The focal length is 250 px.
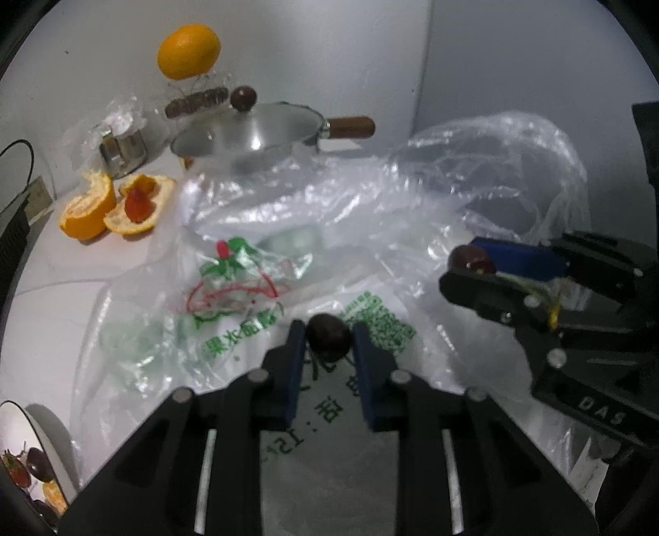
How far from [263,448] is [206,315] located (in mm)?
79

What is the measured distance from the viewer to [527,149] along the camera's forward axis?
10.0cm

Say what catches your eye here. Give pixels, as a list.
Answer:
- printed plastic bag [231, 313]
- bench [50, 289]
- white bowl [33, 429]

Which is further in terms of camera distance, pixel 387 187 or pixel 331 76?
pixel 331 76

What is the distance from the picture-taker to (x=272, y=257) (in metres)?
0.130

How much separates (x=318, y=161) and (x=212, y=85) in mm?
282

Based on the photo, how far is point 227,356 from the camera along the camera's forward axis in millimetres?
135

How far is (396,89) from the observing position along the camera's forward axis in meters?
0.535

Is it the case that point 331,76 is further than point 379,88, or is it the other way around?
point 379,88

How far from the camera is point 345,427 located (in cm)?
11.8

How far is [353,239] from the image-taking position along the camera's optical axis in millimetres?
146

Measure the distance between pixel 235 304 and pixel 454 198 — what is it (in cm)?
14.6

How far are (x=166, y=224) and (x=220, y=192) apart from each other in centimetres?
3.4

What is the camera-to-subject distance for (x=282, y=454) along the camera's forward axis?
4.15 inches

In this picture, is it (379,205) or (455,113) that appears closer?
(379,205)

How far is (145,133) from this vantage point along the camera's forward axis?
30.1 centimetres

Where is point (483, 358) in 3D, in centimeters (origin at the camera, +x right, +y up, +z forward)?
(10.8, -6.4, 14.3)

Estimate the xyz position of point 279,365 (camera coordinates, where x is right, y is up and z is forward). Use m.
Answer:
(-0.018, -0.036, 0.086)
